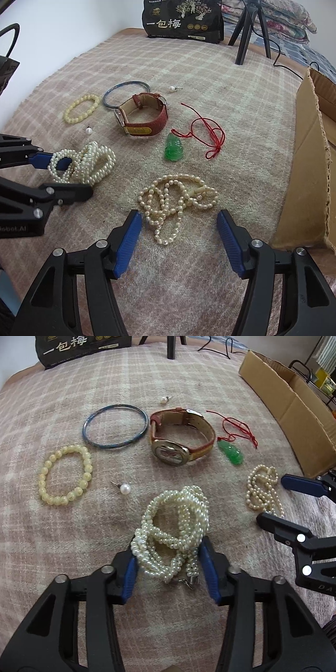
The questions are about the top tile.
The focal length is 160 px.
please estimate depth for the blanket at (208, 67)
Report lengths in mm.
228 mm.

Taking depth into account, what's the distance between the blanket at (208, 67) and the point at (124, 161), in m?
0.22 m.

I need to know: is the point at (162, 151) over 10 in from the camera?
No.

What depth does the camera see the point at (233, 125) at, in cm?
16 cm.

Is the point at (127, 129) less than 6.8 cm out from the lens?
No.

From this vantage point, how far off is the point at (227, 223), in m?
0.09 m.

